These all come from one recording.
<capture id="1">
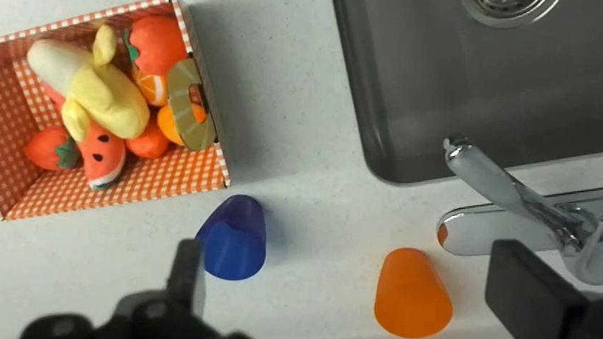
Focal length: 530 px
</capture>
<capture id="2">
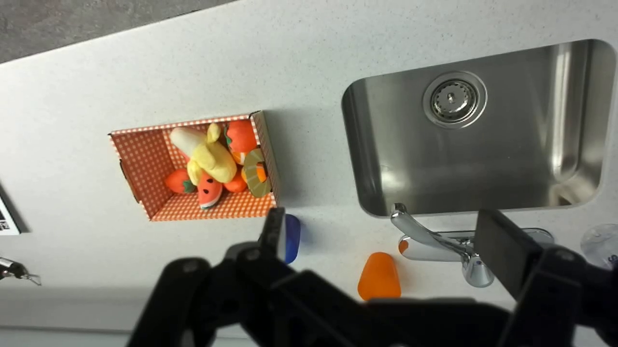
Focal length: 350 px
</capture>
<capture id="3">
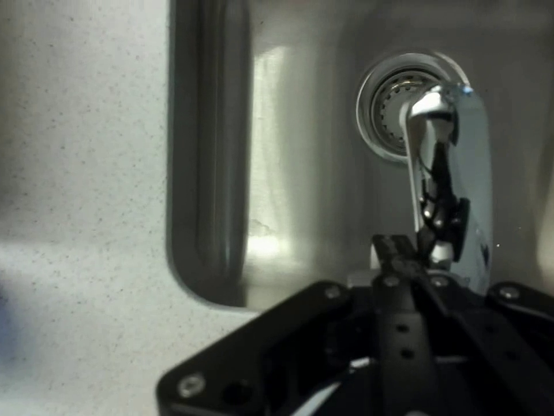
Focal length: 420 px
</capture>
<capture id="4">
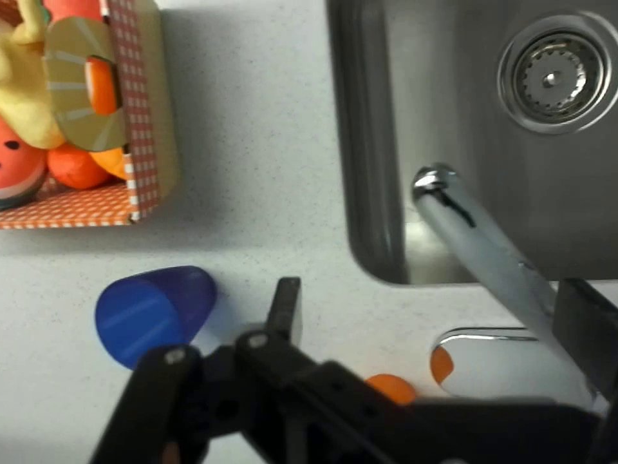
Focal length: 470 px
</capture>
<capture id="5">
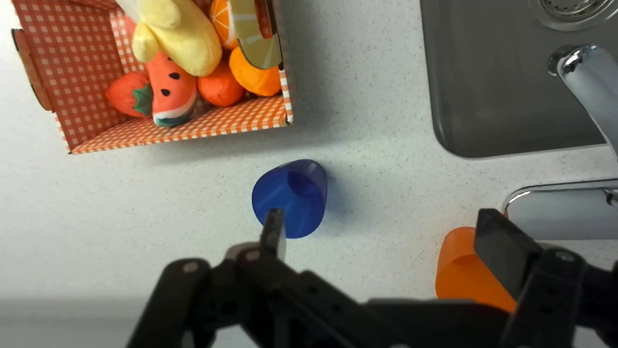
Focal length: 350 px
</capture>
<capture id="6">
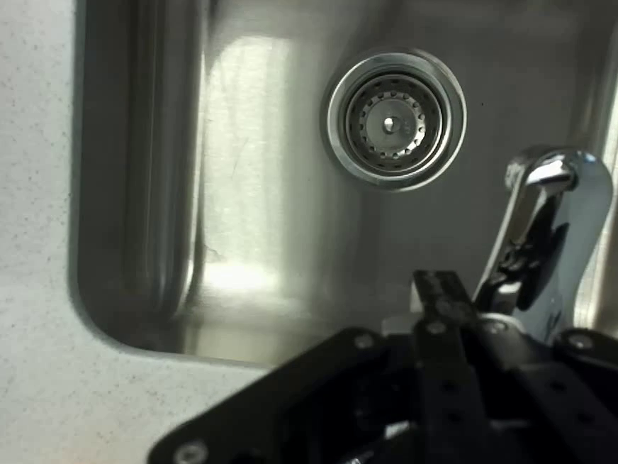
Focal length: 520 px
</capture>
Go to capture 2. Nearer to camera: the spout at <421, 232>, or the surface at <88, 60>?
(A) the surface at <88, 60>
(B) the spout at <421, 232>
B

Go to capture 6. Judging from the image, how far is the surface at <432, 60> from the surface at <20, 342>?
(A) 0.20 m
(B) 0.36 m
B

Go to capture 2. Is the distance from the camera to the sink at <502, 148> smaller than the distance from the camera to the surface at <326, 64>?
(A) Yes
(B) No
B

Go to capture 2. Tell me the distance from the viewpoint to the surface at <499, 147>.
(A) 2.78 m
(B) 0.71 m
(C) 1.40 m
B

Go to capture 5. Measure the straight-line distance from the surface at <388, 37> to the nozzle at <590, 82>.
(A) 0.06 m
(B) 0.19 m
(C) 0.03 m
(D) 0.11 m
B

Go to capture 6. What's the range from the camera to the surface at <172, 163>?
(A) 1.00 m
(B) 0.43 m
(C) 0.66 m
B

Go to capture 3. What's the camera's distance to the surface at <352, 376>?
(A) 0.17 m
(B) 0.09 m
B

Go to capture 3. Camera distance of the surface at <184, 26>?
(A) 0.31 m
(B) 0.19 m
A

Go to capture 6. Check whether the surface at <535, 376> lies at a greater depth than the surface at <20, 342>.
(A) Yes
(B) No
B

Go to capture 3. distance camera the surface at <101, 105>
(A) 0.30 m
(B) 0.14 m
A

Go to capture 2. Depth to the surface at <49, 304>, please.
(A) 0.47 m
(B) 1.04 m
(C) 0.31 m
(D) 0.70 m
B

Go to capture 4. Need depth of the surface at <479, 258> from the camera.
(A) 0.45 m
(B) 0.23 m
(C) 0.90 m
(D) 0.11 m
B

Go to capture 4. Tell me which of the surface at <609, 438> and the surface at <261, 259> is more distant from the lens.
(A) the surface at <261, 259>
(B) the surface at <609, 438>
A

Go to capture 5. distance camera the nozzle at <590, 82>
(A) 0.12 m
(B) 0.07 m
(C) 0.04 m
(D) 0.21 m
D

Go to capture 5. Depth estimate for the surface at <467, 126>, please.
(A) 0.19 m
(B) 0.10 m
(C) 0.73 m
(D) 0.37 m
D

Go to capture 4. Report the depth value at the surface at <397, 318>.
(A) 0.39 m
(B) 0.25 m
A

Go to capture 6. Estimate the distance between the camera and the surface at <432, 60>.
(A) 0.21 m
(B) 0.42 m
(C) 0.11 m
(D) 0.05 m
B

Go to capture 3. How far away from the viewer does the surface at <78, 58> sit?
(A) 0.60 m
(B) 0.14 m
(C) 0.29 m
C

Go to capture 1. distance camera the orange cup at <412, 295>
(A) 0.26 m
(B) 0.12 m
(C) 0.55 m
C

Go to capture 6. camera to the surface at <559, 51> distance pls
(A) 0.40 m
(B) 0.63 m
A

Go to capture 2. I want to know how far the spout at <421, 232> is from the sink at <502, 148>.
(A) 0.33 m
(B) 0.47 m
A

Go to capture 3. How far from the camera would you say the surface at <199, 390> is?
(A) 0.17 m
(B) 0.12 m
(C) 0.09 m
C

